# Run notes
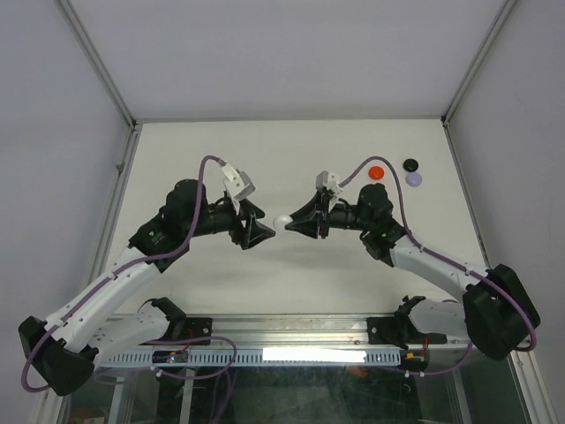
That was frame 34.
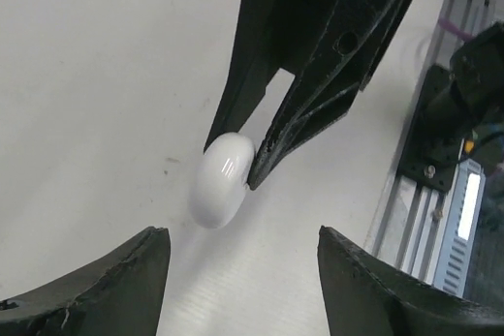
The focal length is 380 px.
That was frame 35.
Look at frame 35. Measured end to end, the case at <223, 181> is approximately 5 centimetres.
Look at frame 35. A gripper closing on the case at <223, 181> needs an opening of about 3 centimetres.
